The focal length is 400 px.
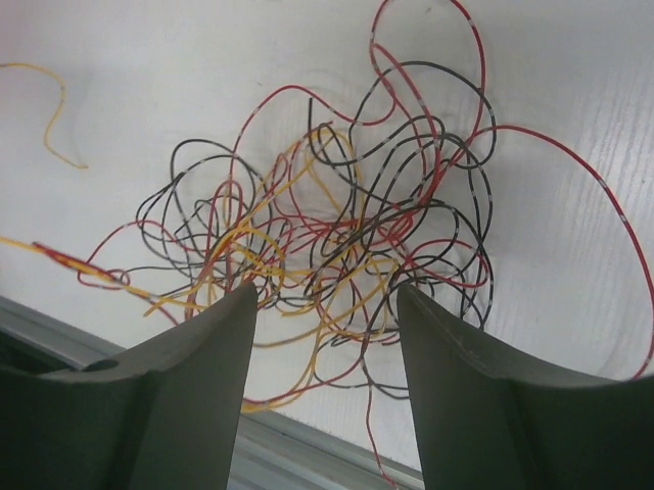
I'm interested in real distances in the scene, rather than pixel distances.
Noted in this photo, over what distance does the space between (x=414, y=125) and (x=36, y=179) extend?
1.119 feet

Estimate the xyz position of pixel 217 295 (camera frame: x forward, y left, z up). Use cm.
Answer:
(29.0, 8.4, -3.7)

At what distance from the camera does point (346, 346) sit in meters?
0.26

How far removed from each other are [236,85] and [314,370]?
0.20 meters

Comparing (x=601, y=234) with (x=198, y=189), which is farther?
(x=198, y=189)

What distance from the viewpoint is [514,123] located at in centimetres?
19.5

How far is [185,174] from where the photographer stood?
0.28m

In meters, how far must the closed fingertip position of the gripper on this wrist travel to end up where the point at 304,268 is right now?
0.11

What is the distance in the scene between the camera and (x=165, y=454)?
68 millimetres

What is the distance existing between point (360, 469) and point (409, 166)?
0.22 metres

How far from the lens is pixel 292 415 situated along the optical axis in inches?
11.71

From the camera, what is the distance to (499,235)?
0.688 ft

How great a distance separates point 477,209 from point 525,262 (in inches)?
1.47

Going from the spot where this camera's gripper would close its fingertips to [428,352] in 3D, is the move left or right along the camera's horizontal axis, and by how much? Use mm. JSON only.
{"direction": "right", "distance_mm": 26}

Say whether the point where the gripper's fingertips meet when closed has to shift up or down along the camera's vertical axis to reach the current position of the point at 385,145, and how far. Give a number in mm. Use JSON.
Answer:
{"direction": "up", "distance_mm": 73}

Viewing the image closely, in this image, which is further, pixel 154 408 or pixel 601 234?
pixel 601 234

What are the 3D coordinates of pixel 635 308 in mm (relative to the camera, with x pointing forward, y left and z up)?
(194, -148, -32)

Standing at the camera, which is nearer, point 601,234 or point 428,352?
point 428,352

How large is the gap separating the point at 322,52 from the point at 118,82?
16.5 cm

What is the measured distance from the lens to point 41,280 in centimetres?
39.0

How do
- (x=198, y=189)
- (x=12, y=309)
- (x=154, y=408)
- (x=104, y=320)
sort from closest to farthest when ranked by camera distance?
(x=154, y=408)
(x=198, y=189)
(x=104, y=320)
(x=12, y=309)

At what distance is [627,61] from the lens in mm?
173

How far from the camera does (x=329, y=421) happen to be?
0.935ft

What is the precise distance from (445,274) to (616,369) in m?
0.10

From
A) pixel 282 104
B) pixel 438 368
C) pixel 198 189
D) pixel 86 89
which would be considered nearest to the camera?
pixel 438 368

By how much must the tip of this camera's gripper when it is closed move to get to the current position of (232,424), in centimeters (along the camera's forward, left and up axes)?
(-3.6, 2.7, -3.4)

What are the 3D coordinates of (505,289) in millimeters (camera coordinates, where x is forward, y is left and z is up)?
(215, -94, -24)
